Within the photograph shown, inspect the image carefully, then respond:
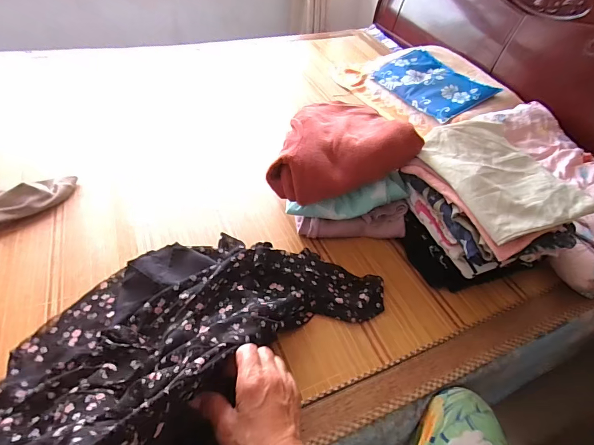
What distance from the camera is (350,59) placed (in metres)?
1.595

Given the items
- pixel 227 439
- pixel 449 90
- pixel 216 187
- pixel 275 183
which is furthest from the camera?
pixel 449 90

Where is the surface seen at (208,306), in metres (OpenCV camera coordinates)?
(-0.139, 0.134, 0.601)

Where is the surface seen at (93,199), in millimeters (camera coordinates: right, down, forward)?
(-440, -50, 843)

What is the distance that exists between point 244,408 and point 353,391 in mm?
246

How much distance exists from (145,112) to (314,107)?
65.6 centimetres

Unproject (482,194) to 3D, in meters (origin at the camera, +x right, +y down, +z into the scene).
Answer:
(0.294, -0.044, 0.563)

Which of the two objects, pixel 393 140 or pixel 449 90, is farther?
pixel 449 90

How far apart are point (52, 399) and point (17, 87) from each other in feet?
3.609

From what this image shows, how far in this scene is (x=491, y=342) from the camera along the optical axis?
59.2 cm

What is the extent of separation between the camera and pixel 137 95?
128.6cm

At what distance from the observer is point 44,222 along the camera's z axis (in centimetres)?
78.0

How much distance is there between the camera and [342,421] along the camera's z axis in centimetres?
51.9

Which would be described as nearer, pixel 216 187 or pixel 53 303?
pixel 53 303

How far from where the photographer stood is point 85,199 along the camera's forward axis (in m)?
0.842

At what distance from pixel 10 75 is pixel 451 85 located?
1.361 metres

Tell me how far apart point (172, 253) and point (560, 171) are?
83.7 cm

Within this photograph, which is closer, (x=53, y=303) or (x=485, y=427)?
(x=485, y=427)

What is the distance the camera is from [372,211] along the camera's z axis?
2.370 ft

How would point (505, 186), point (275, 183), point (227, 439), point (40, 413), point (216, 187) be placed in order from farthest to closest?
1. point (216, 187)
2. point (275, 183)
3. point (505, 186)
4. point (40, 413)
5. point (227, 439)

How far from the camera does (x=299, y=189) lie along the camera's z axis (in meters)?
0.664

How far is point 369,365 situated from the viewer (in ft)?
1.878

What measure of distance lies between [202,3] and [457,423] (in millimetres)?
2026
